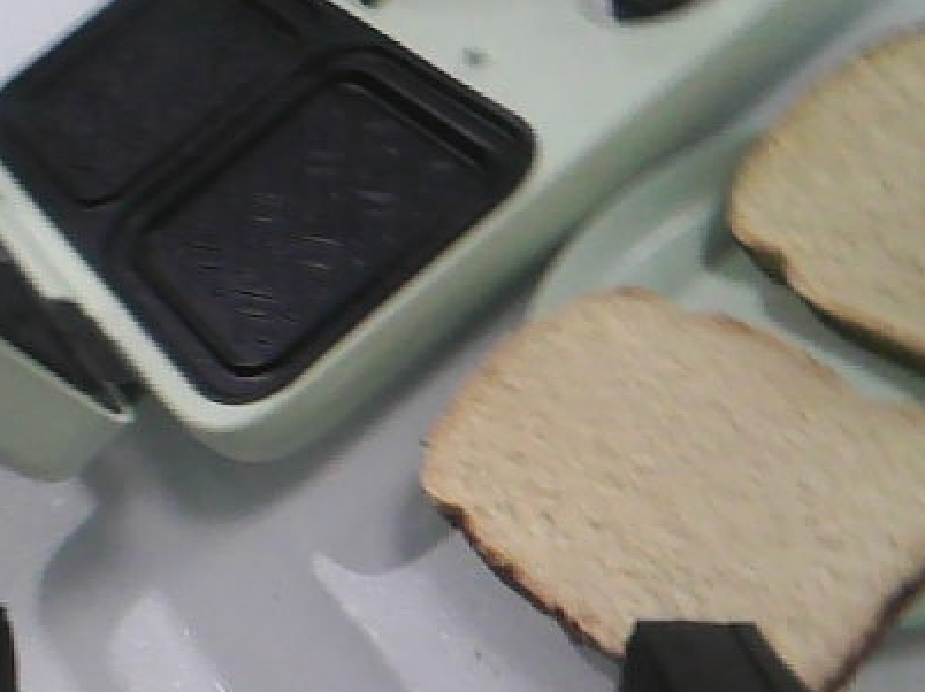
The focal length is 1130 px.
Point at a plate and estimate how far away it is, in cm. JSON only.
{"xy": [661, 235], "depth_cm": 38.4}
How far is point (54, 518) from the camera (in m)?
0.44
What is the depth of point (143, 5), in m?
0.49
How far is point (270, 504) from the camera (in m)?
0.40
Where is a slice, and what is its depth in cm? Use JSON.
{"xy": [645, 458], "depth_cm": 31.9}
